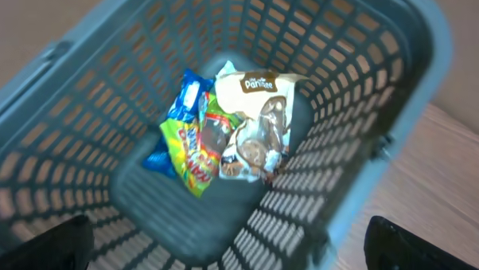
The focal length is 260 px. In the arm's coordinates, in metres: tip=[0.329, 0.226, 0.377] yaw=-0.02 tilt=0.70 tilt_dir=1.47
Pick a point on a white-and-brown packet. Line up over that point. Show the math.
White-and-brown packet: pixel (256, 114)
Spot straight below the gripper: (210, 208)
Offset right in the picture: about 0.068 m
Offset up in the picture: about 0.147 m
Picture right, in the arm's axes = (cos(yaw), sin(yaw)) = (cos(-0.02), sin(-0.02)) = (1.000, -0.020)
Picture up, in the arm's axes = (-sin(yaw), cos(yaw)) = (0.020, 1.000)
Move = offset right * picture right + offset up * picture up = 0.068 * (1.000, -0.020) + 0.147 * (0.020, 1.000) = (0.071, 0.146) m
Target = tip + move = (0.329, 0.226) + (0.071, 0.146) = (0.400, 0.372) m
Distance to move = sqrt(0.071^2 + 0.146^2) = 0.162 m
Lined up already (within 0.02 m)? 0.162 >= 0.02, so no
